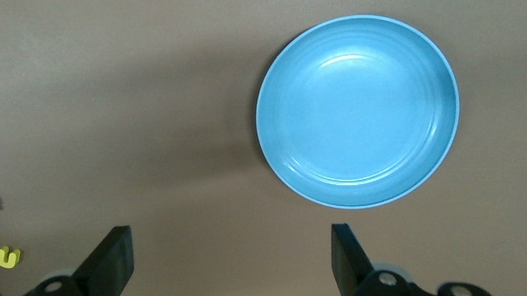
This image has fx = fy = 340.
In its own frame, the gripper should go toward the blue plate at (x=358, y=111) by 4.7 inches right and 1.3 inches up.
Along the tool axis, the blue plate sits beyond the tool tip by 7.5 inches.
